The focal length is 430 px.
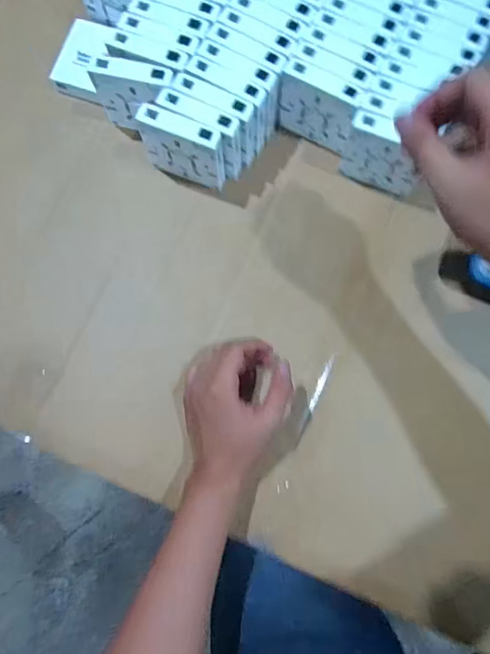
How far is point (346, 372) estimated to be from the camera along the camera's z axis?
0.472m

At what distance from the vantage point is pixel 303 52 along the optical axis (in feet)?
1.484

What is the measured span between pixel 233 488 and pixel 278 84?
0.421 metres

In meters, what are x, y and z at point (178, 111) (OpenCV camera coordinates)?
(-0.066, -0.214, 0.445)

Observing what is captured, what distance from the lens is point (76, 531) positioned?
1166 mm

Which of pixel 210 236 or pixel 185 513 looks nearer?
pixel 185 513

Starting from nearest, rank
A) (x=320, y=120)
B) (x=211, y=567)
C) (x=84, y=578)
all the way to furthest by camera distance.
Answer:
(x=211, y=567) < (x=320, y=120) < (x=84, y=578)

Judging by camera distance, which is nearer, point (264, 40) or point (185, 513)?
point (185, 513)

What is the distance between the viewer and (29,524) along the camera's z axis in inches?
46.01

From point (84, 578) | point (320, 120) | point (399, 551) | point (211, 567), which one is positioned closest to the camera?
point (211, 567)

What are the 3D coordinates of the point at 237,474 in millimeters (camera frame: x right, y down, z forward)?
(-7, 143, 413)

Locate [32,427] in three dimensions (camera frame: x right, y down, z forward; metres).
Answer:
(-0.230, 0.110, 0.475)

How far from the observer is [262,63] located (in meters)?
0.448

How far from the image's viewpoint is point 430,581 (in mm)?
435

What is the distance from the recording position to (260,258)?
0.507 metres

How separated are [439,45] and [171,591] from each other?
1.907 ft

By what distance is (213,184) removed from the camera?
51.4 cm

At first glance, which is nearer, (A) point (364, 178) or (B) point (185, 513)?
(B) point (185, 513)

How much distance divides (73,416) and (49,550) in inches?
35.35

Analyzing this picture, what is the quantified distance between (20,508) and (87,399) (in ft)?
2.975

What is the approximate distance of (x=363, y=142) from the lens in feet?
1.516

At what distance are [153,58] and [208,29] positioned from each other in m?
0.064

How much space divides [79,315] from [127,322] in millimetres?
54
